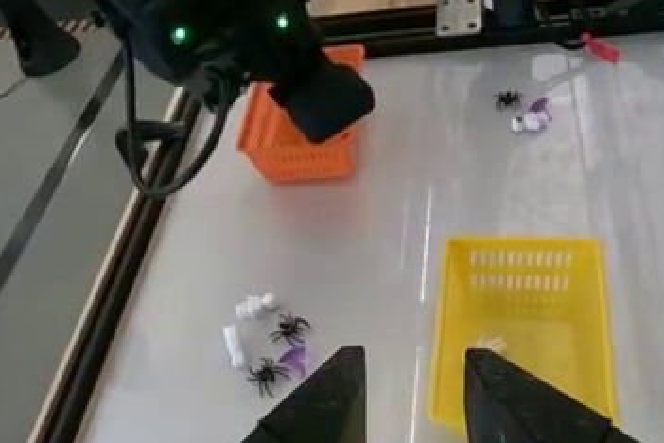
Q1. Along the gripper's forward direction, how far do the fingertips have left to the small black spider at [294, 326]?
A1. 36.5 cm

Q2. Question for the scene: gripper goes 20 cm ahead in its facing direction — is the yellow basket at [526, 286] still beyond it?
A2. yep

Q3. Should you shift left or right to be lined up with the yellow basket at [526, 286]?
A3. right

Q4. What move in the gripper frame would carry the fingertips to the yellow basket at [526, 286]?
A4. right 11.9 cm, down 12.4 cm, forward 35.2 cm

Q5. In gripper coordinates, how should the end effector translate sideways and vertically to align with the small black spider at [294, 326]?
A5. left 6.7 cm, down 16.4 cm

